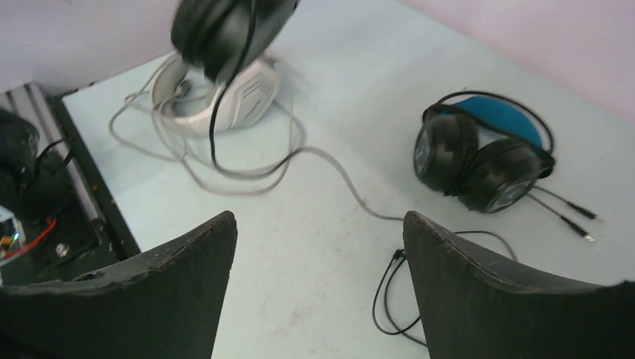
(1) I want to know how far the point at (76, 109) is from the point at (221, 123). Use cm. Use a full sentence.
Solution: The real-world distance between the point at (76, 109) and the point at (221, 123) is approximately 29.4cm.
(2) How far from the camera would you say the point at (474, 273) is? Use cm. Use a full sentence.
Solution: The depth of the point at (474, 273) is 7.9cm.
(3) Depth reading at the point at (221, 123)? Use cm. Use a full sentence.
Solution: The point at (221, 123) lies at roughly 47.3cm from the camera.
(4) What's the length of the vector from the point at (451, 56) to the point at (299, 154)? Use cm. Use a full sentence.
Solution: The point at (299, 154) lies at a distance from the point at (451, 56) of about 37.2cm.
